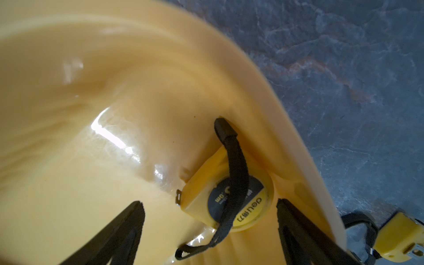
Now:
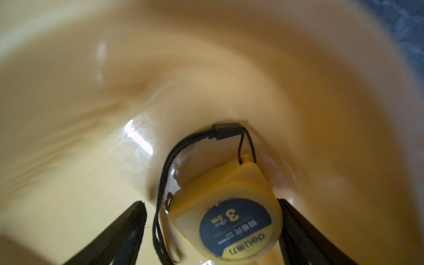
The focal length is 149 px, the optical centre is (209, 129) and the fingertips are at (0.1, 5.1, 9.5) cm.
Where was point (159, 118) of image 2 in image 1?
[125, 114]
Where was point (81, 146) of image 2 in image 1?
[49, 147]
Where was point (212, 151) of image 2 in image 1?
[177, 140]
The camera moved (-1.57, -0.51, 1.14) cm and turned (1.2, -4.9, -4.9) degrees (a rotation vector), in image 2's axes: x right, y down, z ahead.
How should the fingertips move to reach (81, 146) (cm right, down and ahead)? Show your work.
In image 1: (49, 147)
Lens distortion: small
Corrected for the turn = (49, 147) rotated by (-1.2, 4.9, 4.9) degrees = (73, 136)
Disparity in y = 136 − 146 = -10 px
Pixels from centre = 136 − 129 = 7 px
Depth = (focal length × move down − pixels from centre × move ahead) ÷ disparity = (149 × (-0.51) − 7 × 1.14) ÷ (-10) = (-75.99 − 7.98) ÷ (-10) = -83.97 ÷ (-10) = 8.4 cm
Right of the camera = (x − centre x) × depth ÷ focal length = (81 − 209) × 8.4 ÷ 149 = -7.2 cm
Down from the camera = (y − centre y) × depth ÷ focal length = (146 − 129) × 8.4 ÷ 149 = 1.0 cm
Offset = (right, down, depth) − fingertips = (-7.2, 1.0, 8.4) − (0.1, 5.1, 9.5) = (-7.3, -4.1, -1.1) cm
Is that point where the fingertips would close? no
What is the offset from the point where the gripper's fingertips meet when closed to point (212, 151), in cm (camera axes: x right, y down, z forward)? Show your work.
In image 1: (177, 140)
Lens distortion: small
Corrected for the turn = (177, 140) rotated by (-1.2, 4.9, 4.9) degrees = (189, 141)
Disparity in x = 189 − 212 = -23 px
Pixels from centre = 189 − 209 = -20 px
Depth = (focal length × move right − pixels from centre × move ahead) ÷ disparity = (149 × (-1.57) − (-20) × 1.14) ÷ (-23) = (-233.93 − (-22.8)) ÷ (-23) = -211.13 ÷ (-23) = 9.2 cm
Right of the camera = (x − centre x) × depth ÷ focal length = (212 − 209) × 9.2 ÷ 149 = 0.2 cm
Down from the camera = (y − centre y) × depth ÷ focal length = (151 − 129) × 9.2 ÷ 149 = 1.4 cm
Offset = (right, down, depth) − fingertips = (0.2, 1.4, 9.2) − (0.1, 5.1, 9.5) = (0.1, -3.7, -0.3) cm
Is that point where the fingertips would close? no
